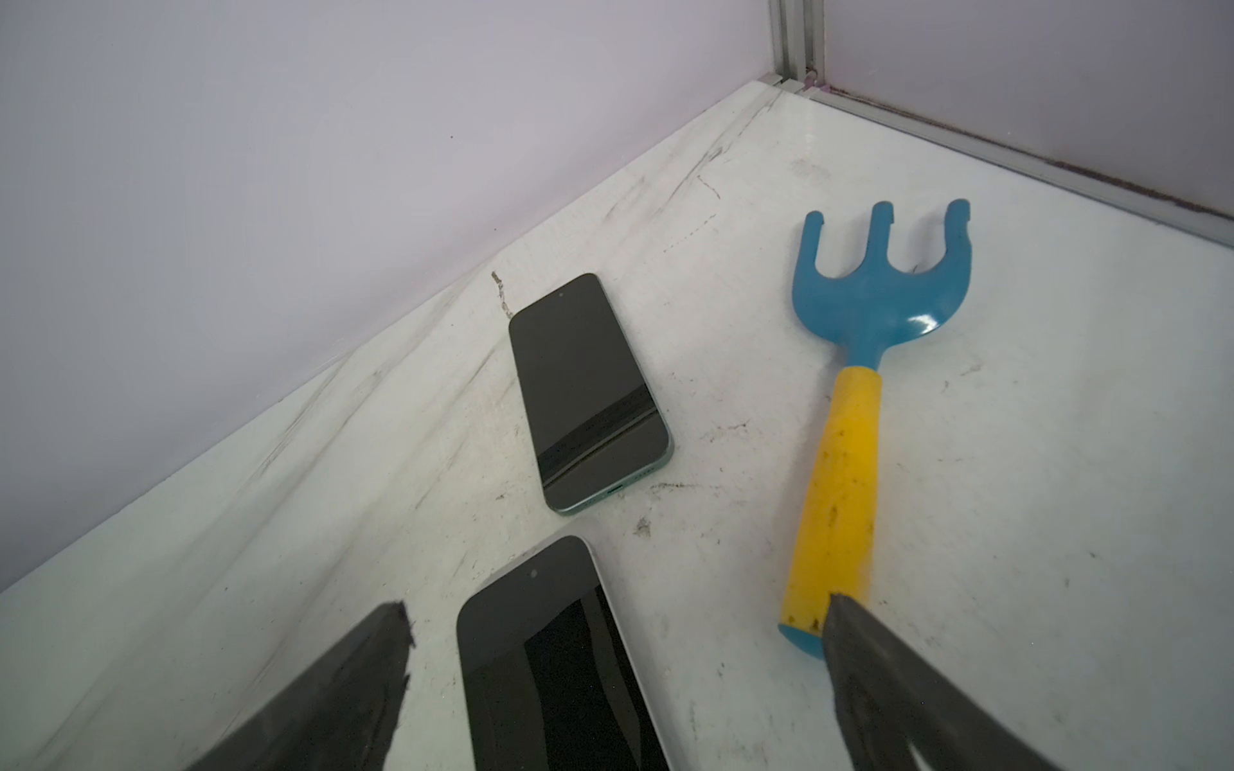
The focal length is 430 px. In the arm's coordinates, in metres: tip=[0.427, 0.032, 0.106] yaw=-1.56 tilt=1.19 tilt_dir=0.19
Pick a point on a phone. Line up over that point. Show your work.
Phone: at (559, 710)
Going straight down, the gripper lands at: (710, 679)
Gap right in the image ≈ -0.057 m
Gap up in the image ≈ -0.008 m
Image right, in the arm's axes = (cos(yaw), sin(yaw)) = (cos(-1.56), sin(-1.56)) = (0.011, -1.000)
Image up, in the arm's axes = (-sin(yaw), cos(yaw)) = (1.000, 0.011)
Move = gap right * image right + gap up * image up = -0.057 * (0.011, -1.000) + (-0.008) * (1.000, 0.011) = (-0.009, 0.057) m
New position = tip + move = (0.427, 0.032) + (-0.009, 0.057) = (0.418, 0.089) m
Length of the move = sqrt((-0.009)^2 + 0.057^2) = 0.058 m
Lined up already (within 0.02 m)? 0.058 >= 0.02, so no
